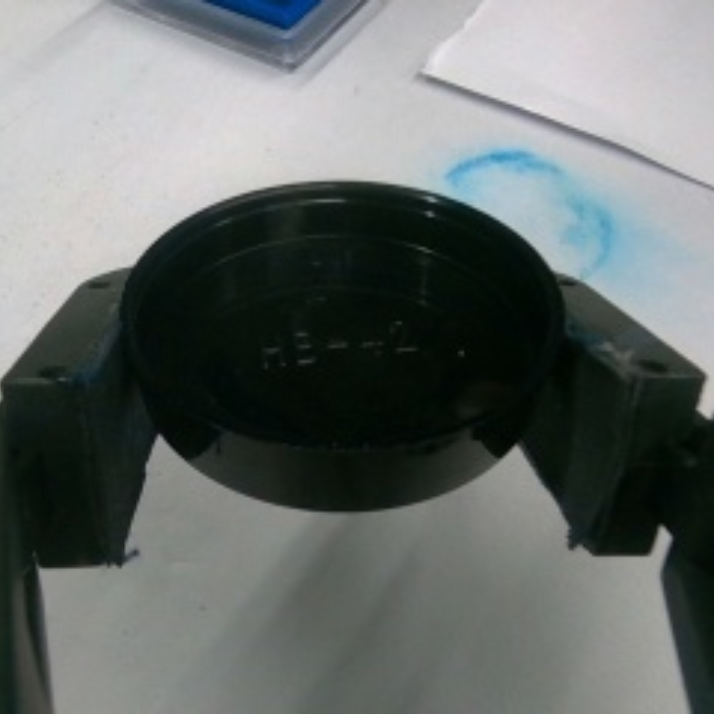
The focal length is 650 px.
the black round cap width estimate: 2.3 inches
